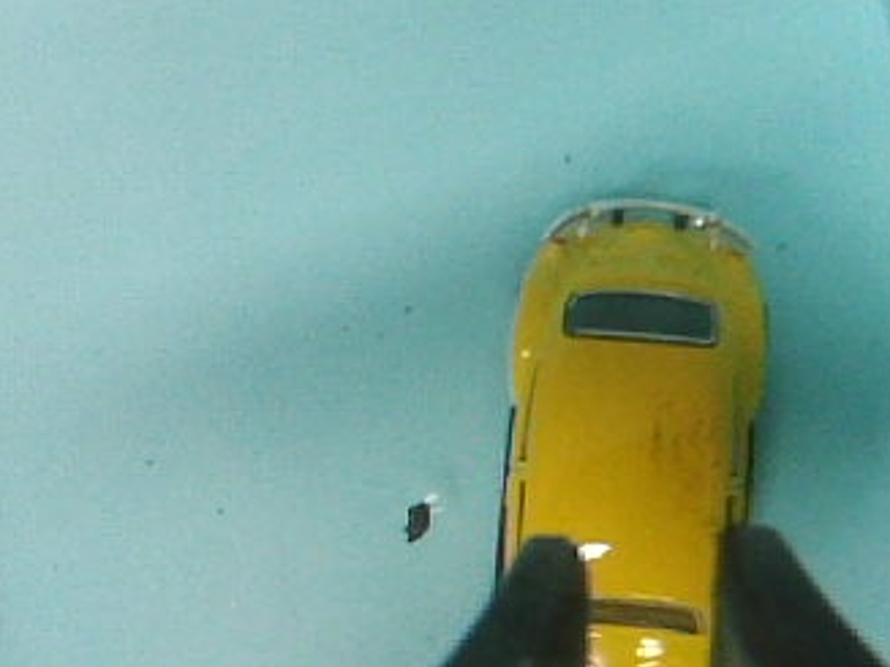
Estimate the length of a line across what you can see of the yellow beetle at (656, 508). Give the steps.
Physical size ≈ 4.0 cm
Opposite edges: (505, 498), (744, 515)
Size in the image = √((744 − 505)² + (515 − 498)²) = 240 px
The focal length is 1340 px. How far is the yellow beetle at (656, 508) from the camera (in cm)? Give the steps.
Depth = focal length × physical size / size in the image = 1340 × 4.0 / 240 = 22.3 cm
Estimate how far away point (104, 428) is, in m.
0.259
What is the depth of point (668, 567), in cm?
21.6
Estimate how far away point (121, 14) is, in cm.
26.7
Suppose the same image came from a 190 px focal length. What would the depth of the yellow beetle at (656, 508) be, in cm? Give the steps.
Depth = focal length × physical size / size in the image = 190 × 4.0 / 240 = 3.2 cm
